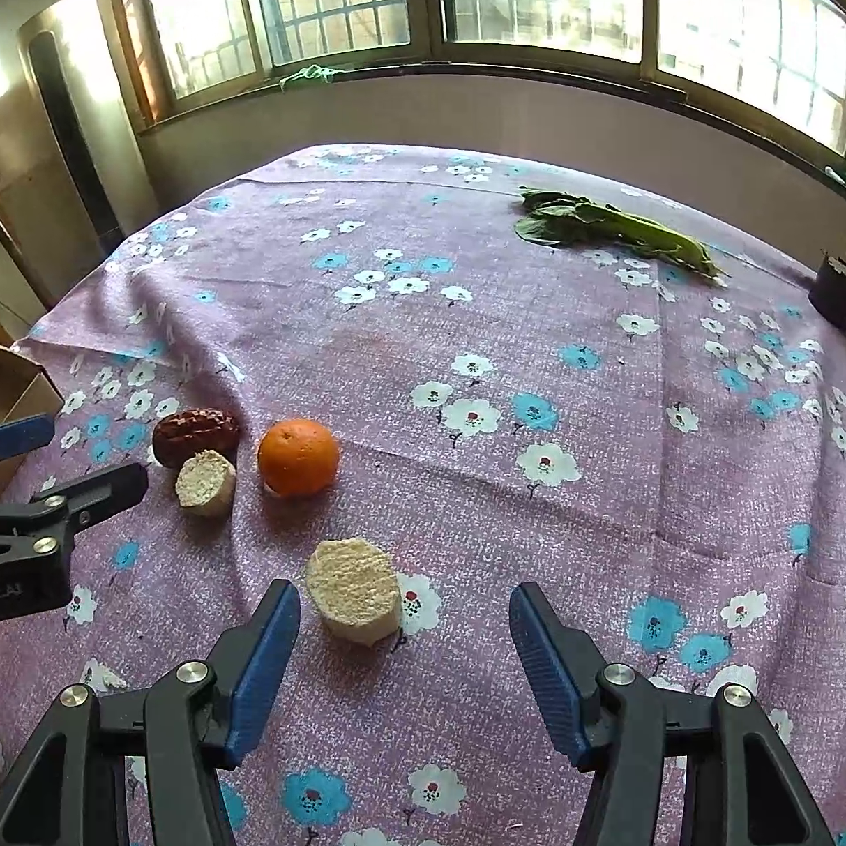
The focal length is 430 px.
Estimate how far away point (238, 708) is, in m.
0.069
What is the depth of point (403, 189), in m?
0.375
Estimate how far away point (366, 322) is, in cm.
24.4
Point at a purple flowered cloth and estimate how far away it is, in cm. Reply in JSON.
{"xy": [716, 478], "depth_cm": 16.7}
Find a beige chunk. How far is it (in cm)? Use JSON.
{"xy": [348, 575], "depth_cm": 13.8}
